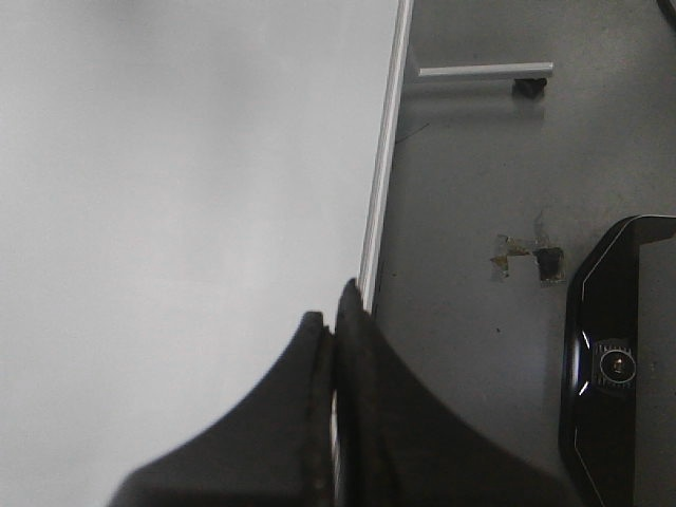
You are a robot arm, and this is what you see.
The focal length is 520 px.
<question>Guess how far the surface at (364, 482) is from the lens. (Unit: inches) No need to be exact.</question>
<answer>3</answer>
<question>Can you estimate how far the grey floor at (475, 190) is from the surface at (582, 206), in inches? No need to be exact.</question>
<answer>8</answer>
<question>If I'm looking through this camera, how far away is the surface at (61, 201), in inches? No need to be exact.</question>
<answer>12</answer>
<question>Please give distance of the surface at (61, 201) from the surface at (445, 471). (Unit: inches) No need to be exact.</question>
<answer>12</answer>
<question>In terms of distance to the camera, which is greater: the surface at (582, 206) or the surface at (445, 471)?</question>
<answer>surface at (582, 206)</answer>
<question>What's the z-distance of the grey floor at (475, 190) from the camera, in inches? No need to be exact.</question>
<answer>45</answer>
